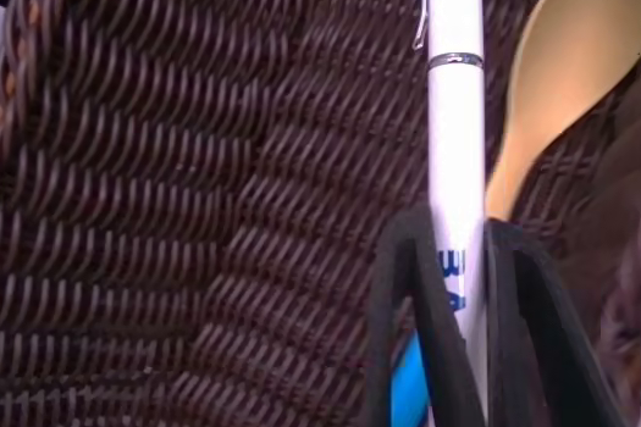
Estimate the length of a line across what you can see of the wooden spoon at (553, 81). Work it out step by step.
True size ≈ 3.0 cm
Edge pixels: (515, 51), (589, 111)
Apparent size = sqrt((589 - 515)^2 + (111 - 51)^2) = 95 px
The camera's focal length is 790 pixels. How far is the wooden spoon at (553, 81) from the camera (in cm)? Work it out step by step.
Depth = focal length * true size / apparent size = 790 * 3.0 / 95 = 24.9 cm
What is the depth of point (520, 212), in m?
0.260
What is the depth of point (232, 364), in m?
0.301
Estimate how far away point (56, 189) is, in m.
0.243
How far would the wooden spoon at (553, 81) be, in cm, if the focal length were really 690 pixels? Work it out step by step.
Depth = focal length * true size / apparent size = 690 * 3.0 / 95 = 21.8 cm
